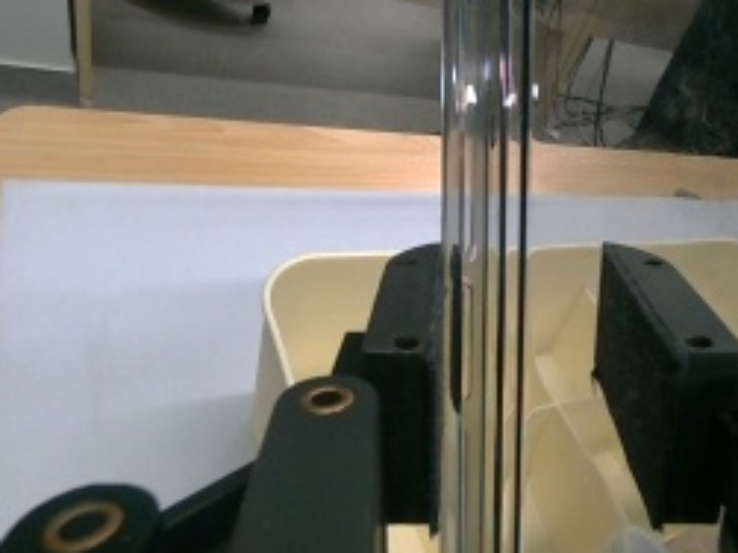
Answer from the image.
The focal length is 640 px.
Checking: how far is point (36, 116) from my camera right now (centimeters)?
It's 41.2 centimeters away.
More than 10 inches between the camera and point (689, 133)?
no
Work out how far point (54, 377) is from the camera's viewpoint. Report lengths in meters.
I'd say 0.274 meters.
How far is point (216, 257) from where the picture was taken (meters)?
It's roughly 0.341 meters from the lens.
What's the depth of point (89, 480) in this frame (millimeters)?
It's 252 millimeters away.
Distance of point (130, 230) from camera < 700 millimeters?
yes
